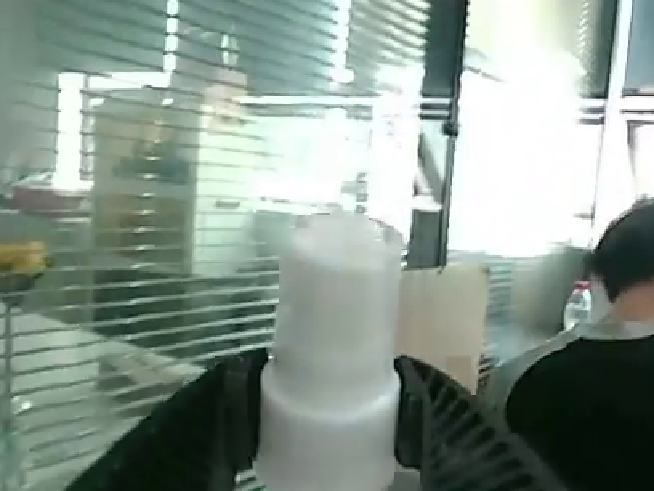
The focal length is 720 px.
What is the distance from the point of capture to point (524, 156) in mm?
1776

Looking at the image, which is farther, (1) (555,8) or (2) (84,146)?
(1) (555,8)

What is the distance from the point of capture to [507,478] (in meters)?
0.10

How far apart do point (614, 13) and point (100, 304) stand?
1822 mm

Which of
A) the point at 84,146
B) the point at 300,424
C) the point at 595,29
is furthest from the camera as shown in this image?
the point at 595,29

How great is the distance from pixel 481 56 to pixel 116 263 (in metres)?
0.98

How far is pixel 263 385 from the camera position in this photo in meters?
0.12

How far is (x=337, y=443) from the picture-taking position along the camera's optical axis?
119 millimetres

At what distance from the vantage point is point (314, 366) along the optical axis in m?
0.12

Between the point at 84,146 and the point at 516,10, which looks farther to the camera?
the point at 516,10

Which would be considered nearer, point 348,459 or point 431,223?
point 348,459

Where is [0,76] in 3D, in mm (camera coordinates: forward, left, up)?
(755, 331, 172)

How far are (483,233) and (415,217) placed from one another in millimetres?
307

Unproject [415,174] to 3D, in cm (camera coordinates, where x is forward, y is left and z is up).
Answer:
(141.3, -17.5, 14.0)

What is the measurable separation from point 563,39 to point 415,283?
3.022ft

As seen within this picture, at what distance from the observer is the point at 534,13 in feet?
5.65

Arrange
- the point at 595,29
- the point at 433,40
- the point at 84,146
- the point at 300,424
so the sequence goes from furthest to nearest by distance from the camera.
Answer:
the point at 595,29
the point at 433,40
the point at 84,146
the point at 300,424

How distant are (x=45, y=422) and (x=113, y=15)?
0.48 m

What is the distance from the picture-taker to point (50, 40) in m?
0.79

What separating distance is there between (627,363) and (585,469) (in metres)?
0.12

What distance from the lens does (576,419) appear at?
742 millimetres

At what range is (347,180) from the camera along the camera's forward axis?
4.088ft

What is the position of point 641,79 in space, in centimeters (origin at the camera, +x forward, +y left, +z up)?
(211.5, -93.2, 49.1)
